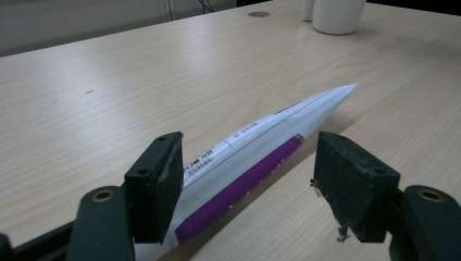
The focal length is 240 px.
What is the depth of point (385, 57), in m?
0.31
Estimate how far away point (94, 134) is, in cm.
20.0
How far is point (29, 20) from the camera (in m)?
1.16
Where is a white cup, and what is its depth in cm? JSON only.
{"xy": [333, 14], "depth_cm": 35.6}
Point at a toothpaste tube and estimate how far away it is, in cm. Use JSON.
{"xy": [229, 170], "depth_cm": 13.5}
